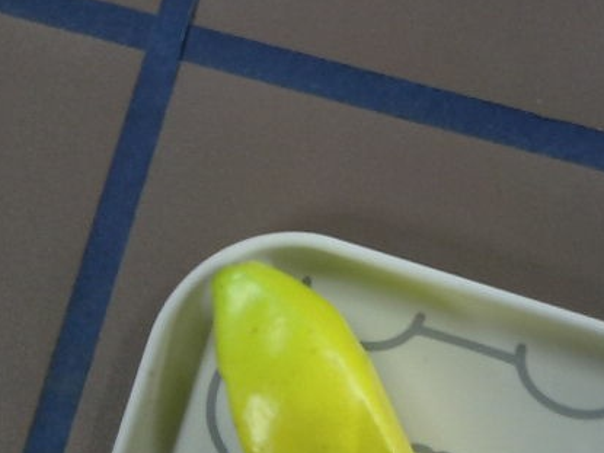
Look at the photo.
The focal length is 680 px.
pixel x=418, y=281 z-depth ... 16.0 centimeters.
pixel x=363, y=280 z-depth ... 16.5 centimeters.
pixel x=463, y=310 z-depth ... 16.2 centimeters.
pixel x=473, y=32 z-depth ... 16.7 centimeters.
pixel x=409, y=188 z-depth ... 16.8 centimeters.
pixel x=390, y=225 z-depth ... 16.8 centimeters.
